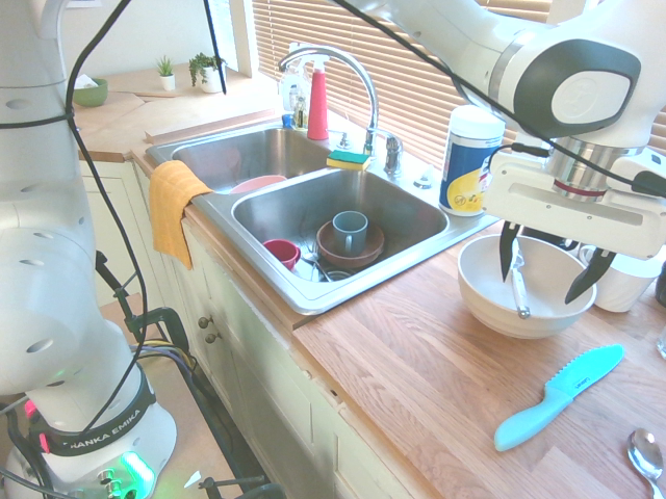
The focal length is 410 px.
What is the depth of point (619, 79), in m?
0.344
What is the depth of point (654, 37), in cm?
34.6
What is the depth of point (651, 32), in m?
0.344
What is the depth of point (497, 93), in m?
0.385
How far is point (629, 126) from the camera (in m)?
0.390
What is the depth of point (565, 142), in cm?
42.9
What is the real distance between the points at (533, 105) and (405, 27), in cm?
15.2
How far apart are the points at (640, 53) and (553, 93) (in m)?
0.085
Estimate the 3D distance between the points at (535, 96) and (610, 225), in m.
0.200
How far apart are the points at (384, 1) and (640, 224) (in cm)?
35.6
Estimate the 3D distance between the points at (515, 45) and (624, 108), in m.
0.112
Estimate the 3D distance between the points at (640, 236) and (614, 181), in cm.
7.9
